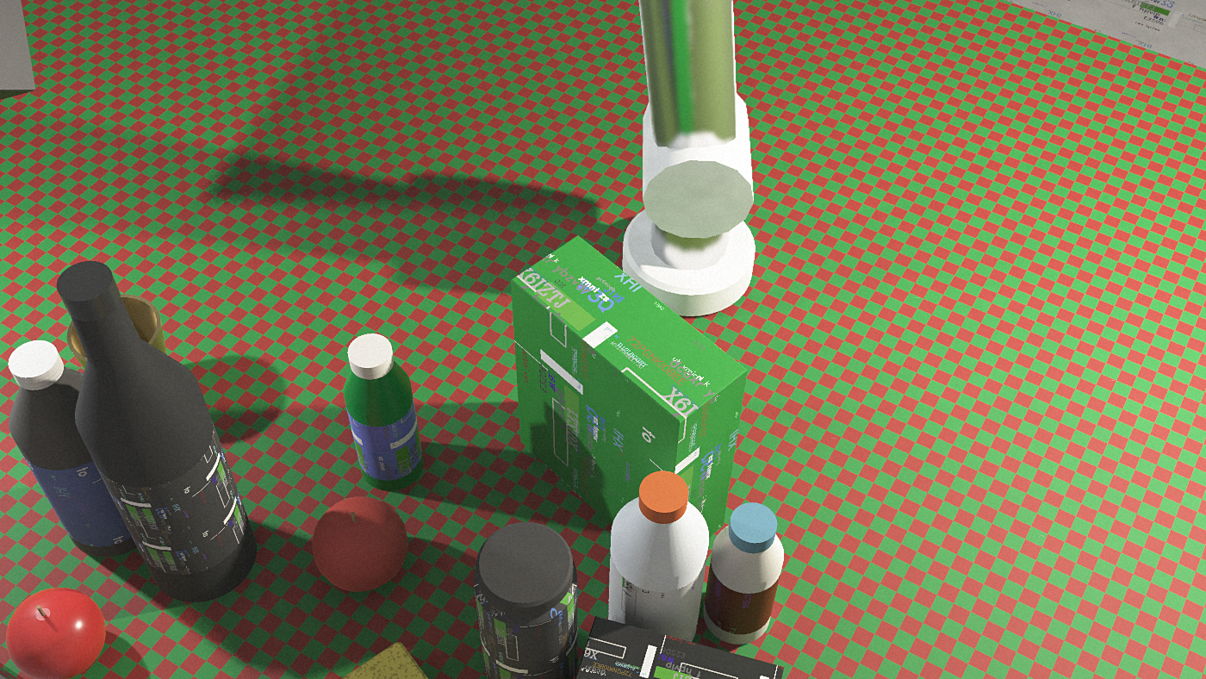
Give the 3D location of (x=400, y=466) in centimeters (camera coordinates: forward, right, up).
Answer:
(99.1, -15.0, -9.4)

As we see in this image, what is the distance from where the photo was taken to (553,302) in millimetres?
881

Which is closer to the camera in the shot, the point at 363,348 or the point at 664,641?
the point at 664,641

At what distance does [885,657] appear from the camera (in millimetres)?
931

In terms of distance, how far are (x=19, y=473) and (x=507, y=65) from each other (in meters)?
0.60

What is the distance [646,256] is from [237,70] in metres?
0.48

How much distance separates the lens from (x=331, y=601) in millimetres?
953

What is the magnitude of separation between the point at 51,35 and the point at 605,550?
2.650ft

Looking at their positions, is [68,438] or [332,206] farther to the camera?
[332,206]

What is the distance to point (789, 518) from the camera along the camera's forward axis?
100.1 centimetres

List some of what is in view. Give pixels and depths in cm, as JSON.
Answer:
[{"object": "bottle", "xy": [63, 451], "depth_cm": 87.1}, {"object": "jar", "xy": [527, 604], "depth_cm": 79.8}]

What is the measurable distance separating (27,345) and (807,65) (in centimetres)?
79.3

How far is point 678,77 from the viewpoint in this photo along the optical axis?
0.95 m

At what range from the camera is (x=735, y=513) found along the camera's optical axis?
0.86m

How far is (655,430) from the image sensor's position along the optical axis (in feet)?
2.80

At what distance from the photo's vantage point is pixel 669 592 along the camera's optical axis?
85.1cm

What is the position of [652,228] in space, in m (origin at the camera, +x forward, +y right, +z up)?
(1.112, 0.041, 0.092)

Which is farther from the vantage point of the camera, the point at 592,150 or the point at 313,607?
the point at 592,150
